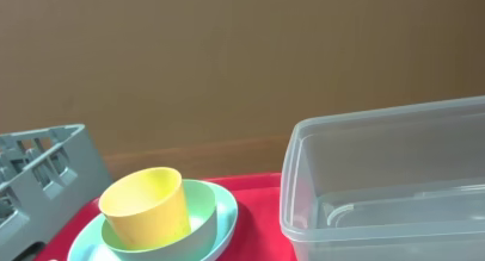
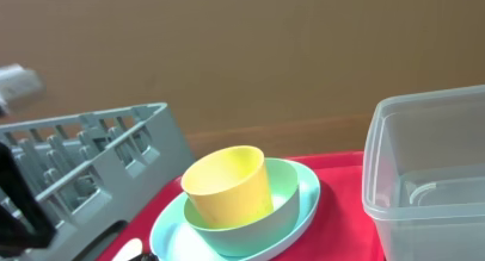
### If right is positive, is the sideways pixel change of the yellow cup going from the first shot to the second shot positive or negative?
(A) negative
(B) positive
B

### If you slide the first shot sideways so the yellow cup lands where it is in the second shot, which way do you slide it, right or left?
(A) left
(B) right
B

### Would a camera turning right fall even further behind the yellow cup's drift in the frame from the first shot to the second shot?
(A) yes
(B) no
B

